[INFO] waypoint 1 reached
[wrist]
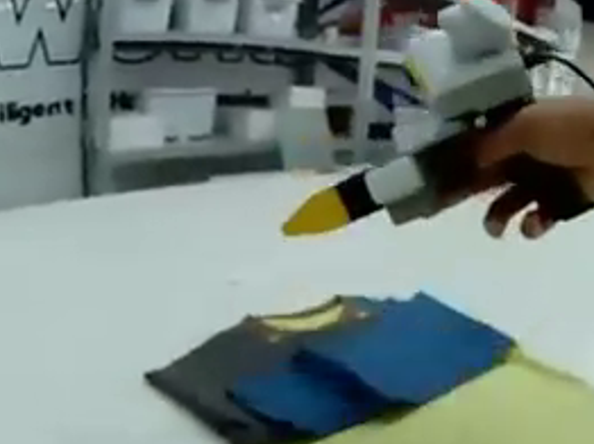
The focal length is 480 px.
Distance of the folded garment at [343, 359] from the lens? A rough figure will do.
About 0.44 m
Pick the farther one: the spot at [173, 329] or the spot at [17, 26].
The spot at [17, 26]
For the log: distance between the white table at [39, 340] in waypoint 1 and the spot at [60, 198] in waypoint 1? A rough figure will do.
About 2.32 m
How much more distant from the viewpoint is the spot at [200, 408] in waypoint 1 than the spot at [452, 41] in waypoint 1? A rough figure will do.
About 0.08 m
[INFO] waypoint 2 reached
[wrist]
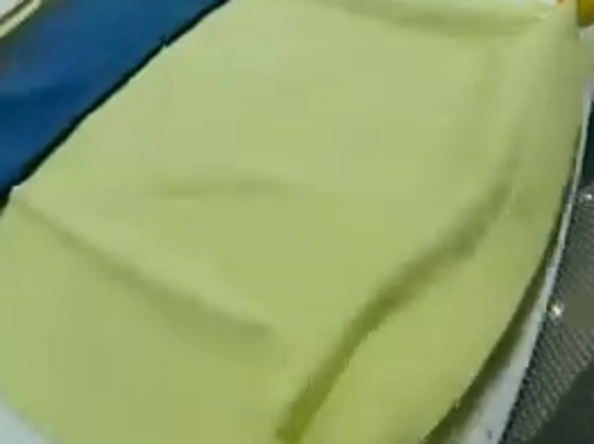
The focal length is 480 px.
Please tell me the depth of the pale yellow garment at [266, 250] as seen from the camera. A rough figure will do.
About 0.18 m
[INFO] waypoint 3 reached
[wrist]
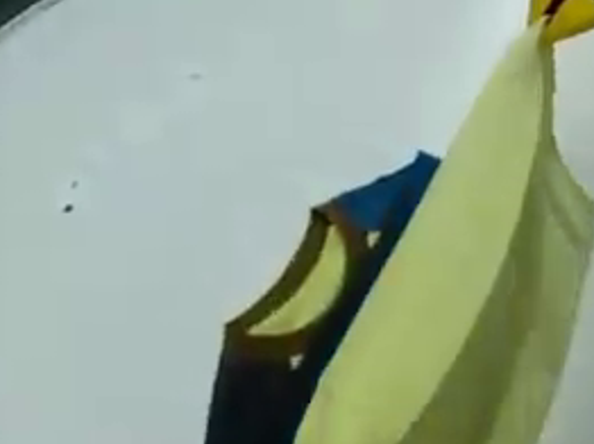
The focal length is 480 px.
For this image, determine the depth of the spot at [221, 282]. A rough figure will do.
About 0.36 m
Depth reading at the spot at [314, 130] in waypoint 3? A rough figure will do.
About 0.47 m
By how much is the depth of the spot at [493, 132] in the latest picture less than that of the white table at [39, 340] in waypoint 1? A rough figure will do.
0.23 m
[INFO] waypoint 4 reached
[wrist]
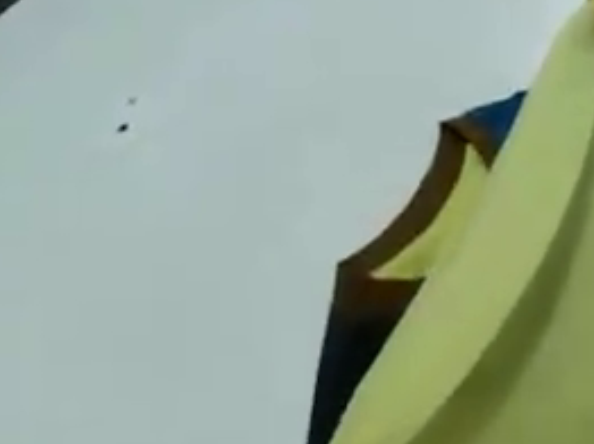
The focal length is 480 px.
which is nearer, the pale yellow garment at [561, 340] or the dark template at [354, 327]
The pale yellow garment
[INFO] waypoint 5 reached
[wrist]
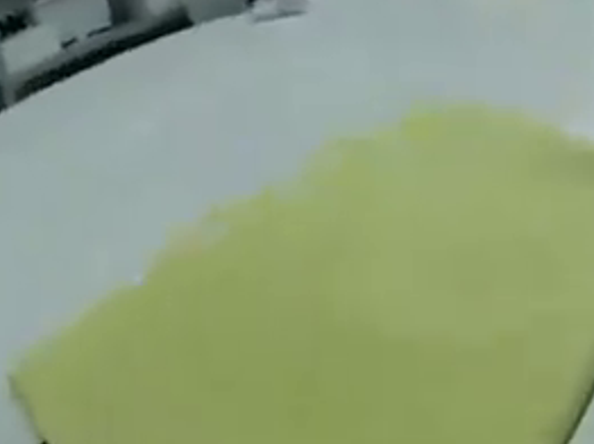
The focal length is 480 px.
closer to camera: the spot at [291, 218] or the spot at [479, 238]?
The spot at [479, 238]
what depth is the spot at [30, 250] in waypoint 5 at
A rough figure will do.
About 0.32 m
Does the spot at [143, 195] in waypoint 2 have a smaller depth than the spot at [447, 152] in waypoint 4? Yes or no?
Yes
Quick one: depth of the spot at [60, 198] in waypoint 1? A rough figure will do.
About 2.49 m
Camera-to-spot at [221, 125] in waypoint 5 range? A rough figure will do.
About 0.45 m
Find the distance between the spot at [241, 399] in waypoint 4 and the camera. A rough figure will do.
About 0.22 m
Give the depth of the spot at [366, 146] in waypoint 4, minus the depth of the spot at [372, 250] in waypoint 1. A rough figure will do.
-0.48 m
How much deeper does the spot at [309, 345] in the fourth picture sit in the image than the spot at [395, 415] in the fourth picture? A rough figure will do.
About 0.09 m
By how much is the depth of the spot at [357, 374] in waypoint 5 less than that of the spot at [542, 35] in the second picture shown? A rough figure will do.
0.04 m
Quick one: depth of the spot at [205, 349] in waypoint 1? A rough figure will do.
About 0.45 m
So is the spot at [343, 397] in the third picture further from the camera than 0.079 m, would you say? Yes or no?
Yes
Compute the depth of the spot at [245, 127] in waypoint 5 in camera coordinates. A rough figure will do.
About 0.43 m
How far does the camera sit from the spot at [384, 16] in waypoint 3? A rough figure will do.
About 0.63 m
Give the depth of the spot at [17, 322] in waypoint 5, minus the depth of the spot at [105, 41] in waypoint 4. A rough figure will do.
-0.23 m
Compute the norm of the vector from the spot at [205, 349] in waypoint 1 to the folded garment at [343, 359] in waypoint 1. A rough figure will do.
About 0.13 m
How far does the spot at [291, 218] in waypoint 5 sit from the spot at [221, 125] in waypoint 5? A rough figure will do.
About 0.20 m
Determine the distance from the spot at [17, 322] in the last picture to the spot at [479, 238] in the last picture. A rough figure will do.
About 0.27 m
